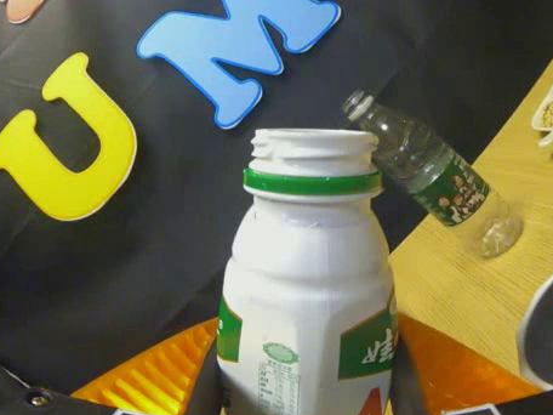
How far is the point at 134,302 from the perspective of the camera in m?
0.729

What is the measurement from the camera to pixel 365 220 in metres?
0.096

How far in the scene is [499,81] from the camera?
2.242 ft

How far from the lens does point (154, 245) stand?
0.725 m

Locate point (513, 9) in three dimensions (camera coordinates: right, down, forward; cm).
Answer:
(52.1, -49.0, 65.8)

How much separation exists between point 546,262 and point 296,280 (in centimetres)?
24.6

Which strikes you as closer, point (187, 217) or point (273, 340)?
point (273, 340)

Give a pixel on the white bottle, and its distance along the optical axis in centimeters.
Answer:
[307, 316], 8.9 centimeters

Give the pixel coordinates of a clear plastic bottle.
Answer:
(434,176)

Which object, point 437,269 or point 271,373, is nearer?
point 271,373

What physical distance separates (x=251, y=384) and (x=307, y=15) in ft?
2.550

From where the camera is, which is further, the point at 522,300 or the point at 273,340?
the point at 522,300

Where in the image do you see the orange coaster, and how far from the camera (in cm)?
(155,374), 10.1 cm

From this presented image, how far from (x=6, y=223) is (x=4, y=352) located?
37.0cm

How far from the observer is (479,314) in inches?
10.58

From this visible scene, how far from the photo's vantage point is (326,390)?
0.307 feet

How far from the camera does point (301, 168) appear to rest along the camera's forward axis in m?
0.088

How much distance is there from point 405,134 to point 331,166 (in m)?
0.236

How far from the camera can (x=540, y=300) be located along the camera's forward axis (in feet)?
0.390

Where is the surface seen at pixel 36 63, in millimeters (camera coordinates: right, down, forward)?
(-551, -345, 724)
